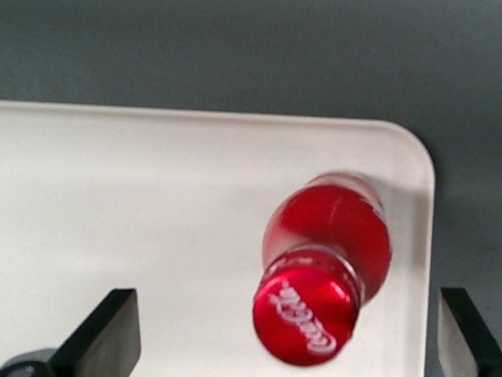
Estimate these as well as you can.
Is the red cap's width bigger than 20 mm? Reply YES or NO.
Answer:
YES
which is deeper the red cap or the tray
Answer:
the tray
